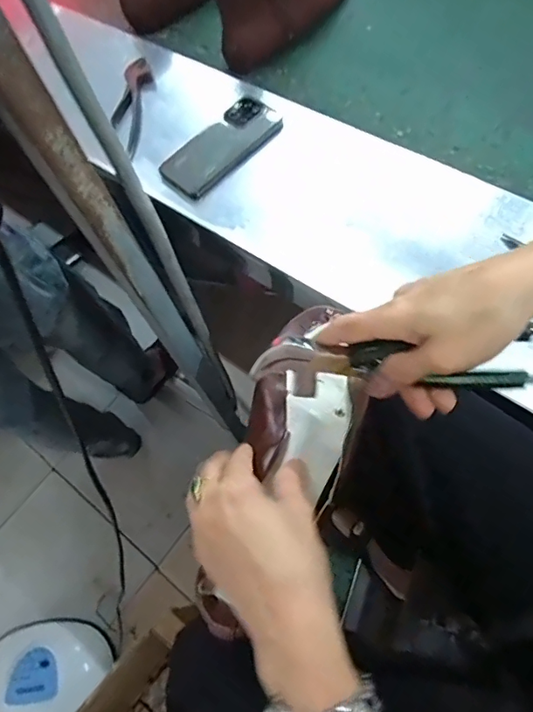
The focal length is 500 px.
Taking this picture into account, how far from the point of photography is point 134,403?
1377 millimetres

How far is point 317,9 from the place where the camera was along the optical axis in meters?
0.78

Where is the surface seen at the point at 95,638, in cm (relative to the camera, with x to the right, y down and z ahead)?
(-40.1, 66.2, 117.8)

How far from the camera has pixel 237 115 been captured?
0.70 meters

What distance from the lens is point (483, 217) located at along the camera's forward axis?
57.6cm

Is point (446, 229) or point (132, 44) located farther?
point (132, 44)

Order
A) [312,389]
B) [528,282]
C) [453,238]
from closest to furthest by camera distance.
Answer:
[528,282]
[312,389]
[453,238]

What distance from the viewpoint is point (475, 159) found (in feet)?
2.16

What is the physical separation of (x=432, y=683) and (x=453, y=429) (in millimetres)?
226

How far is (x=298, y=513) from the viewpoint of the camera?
0.976ft

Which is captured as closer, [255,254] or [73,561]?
[255,254]

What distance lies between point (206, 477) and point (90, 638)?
42.98 inches

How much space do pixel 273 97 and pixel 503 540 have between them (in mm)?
623

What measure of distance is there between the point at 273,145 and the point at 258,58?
0.586 ft

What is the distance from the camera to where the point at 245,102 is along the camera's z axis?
0.70 m

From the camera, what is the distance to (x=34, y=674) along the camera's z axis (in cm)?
109.3

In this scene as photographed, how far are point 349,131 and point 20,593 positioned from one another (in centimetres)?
135.6

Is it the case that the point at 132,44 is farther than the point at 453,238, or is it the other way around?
the point at 132,44

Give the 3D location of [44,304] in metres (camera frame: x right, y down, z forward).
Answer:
(-0.346, -0.080, 0.784)

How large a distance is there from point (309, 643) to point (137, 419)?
46.38 inches

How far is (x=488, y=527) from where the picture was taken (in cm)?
46.2

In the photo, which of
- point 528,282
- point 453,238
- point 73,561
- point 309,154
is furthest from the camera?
point 73,561

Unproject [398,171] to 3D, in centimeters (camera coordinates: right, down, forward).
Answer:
(16.6, -23.3, 63.2)
